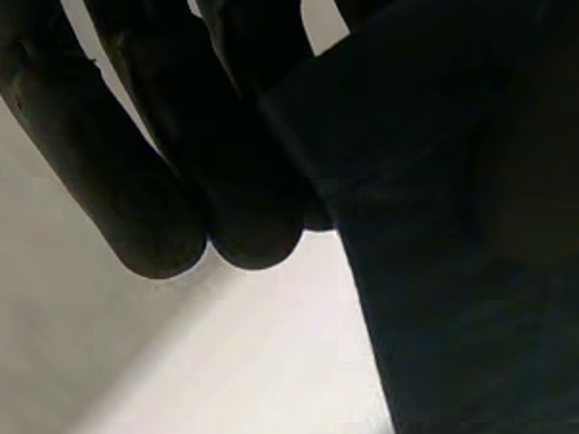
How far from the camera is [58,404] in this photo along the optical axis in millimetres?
638

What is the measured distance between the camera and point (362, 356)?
43.8cm

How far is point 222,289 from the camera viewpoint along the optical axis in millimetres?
675

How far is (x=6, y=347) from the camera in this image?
2.004ft

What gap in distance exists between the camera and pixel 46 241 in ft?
2.005

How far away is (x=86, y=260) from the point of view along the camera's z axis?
0.634 metres

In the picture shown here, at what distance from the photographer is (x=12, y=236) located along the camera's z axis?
1.956 ft

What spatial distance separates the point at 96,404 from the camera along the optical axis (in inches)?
25.70

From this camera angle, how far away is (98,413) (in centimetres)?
64.8
